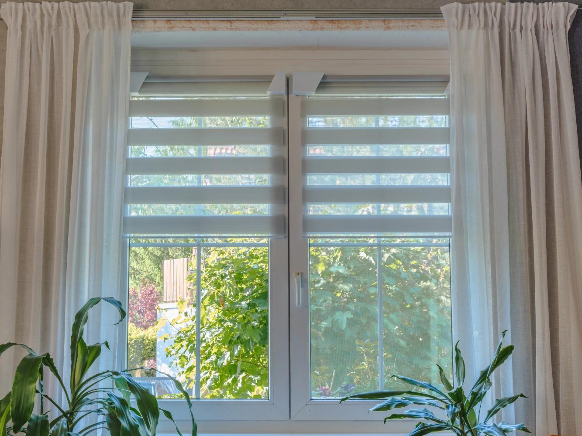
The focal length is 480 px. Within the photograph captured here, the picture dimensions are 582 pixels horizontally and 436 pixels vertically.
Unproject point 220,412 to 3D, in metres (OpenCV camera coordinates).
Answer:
(-0.30, 0.82, 2.03)

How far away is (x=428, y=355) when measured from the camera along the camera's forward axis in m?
2.08

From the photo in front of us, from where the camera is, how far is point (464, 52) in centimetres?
197

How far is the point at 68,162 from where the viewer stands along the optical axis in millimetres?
1916

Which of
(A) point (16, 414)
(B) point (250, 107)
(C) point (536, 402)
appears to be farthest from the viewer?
(B) point (250, 107)

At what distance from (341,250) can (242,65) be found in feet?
3.07

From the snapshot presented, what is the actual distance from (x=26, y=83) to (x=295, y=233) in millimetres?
1249

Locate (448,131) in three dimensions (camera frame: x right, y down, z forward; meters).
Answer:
(0.69, -0.38, 2.11)

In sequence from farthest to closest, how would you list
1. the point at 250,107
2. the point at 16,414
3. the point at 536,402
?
the point at 250,107
the point at 536,402
the point at 16,414

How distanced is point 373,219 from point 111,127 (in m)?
1.14

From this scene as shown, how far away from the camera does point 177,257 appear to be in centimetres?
213

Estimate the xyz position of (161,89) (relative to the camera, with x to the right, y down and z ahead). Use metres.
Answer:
(-0.57, -0.57, 2.14)

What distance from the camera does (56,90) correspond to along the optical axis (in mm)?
1951

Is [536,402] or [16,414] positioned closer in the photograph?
[16,414]

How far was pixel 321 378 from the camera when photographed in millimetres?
2075

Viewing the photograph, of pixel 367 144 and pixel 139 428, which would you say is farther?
pixel 367 144

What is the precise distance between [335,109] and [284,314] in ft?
3.03

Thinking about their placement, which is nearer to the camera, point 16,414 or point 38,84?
point 16,414

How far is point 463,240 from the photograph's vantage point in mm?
1897

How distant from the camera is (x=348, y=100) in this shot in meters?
2.14

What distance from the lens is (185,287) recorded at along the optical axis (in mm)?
2128

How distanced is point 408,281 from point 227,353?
2.77 ft

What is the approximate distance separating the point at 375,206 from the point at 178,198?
2.77 feet
